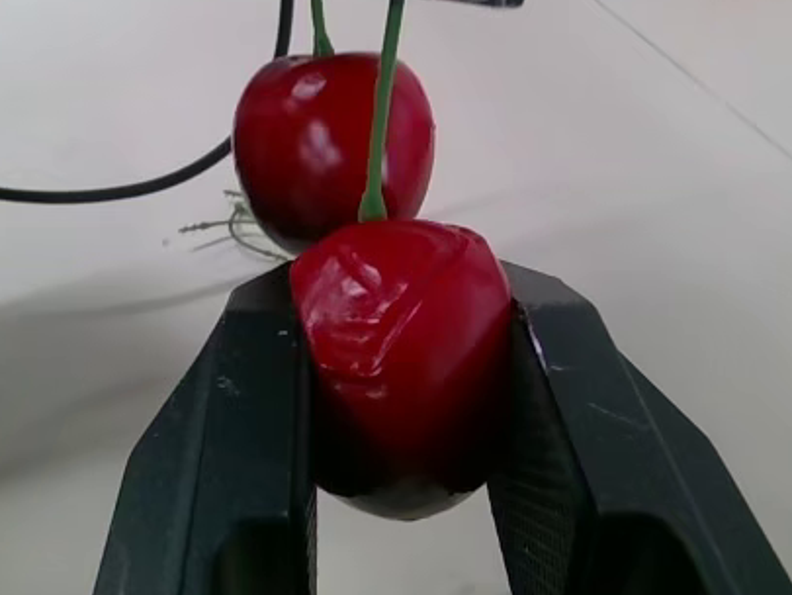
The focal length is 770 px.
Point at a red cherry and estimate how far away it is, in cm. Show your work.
Location: (403, 304)
Edge pixels: (391, 222), (430, 513)
Span in the image = √((430 − 391)² + (513 − 222)²) = 294 px
Real span ≈ 2.9 cm
Depth = focal length × real span / span in the image = 770 × 2.9 / 294 = 7.6 cm
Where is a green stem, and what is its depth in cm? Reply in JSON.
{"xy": [372, 192], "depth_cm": 9.0}
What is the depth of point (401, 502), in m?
0.074
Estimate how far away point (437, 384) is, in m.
0.069
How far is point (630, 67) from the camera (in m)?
0.413
